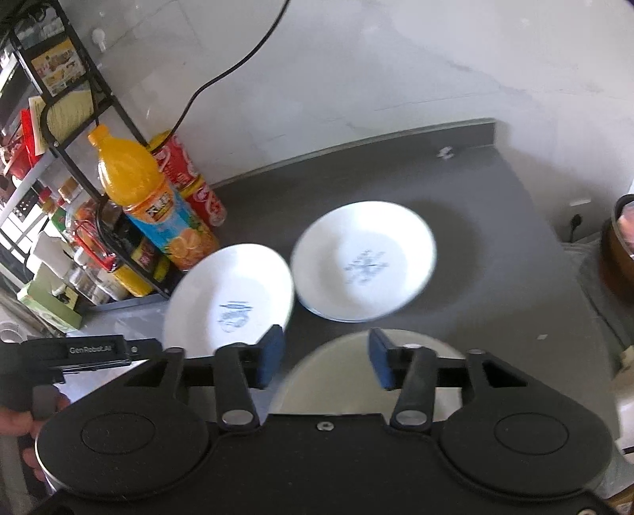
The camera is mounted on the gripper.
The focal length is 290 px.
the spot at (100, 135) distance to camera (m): 0.264
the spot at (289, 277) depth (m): 0.350
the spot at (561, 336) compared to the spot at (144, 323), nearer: spot at (561, 336)
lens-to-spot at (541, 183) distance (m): 0.514
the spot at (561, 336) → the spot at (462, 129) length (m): 0.358
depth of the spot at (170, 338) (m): 0.362
